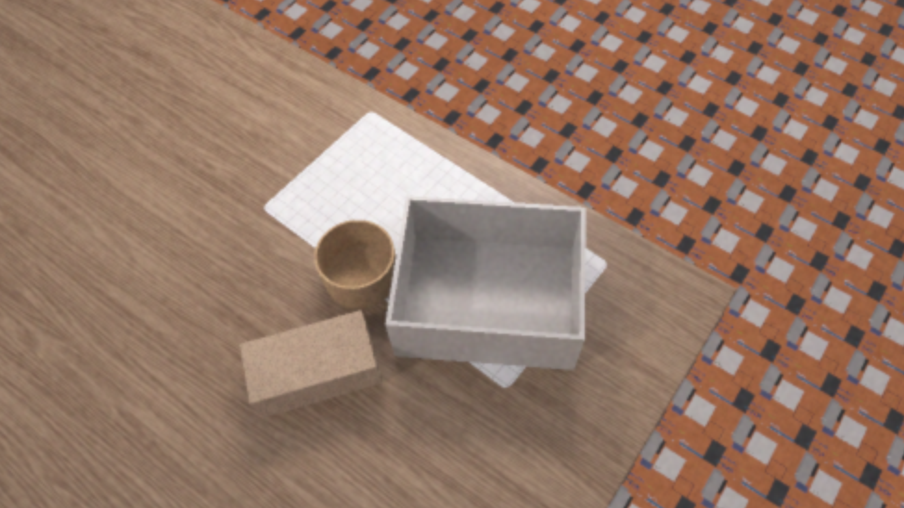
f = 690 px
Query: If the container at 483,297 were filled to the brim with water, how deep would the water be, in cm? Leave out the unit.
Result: 8.2
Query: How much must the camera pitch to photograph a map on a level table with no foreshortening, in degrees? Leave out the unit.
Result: 30
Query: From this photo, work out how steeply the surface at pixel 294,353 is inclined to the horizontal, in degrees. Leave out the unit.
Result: 0
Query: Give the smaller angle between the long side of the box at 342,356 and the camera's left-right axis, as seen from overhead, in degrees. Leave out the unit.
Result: 16
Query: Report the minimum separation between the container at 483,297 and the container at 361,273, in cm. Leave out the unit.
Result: 0.8
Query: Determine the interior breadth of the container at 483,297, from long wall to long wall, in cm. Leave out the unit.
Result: 15.0
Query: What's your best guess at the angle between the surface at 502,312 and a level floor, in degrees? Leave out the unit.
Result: 0
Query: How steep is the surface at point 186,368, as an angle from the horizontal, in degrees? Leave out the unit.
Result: 0
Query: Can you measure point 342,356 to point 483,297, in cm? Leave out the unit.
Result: 18.2
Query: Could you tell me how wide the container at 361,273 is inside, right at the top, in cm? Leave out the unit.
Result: 8.5
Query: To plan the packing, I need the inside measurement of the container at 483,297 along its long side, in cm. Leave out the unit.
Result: 19.2
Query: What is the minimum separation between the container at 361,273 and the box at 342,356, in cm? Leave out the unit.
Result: 2.5
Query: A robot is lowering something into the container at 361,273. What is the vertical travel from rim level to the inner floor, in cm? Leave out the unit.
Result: 5.1
